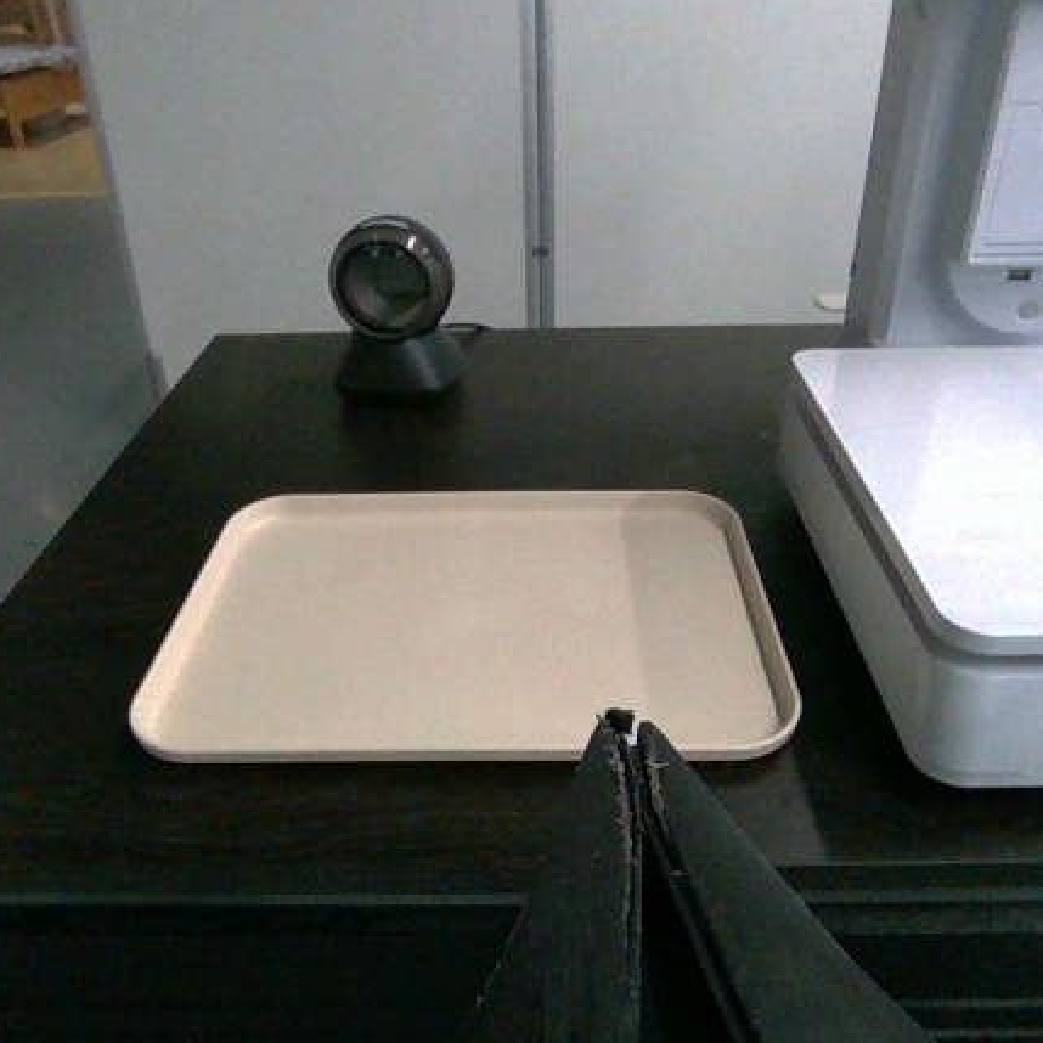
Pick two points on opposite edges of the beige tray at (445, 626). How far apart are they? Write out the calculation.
Physical span ~ 30.4 cm
Edge pixels: (173, 626), (774, 626)
Span in the image = 774 - 173 = 601 px
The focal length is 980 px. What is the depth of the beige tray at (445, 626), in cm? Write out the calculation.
Distance = focal length * physical span / span in the image = 980 * 30.4 / 601 = 49.6 cm
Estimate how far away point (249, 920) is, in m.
0.392
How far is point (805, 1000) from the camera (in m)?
0.064
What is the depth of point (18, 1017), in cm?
42.2
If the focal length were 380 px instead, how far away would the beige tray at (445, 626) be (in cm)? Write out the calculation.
Distance = focal length * physical span / span in the image = 380 * 30.4 / 601 = 19.2 cm
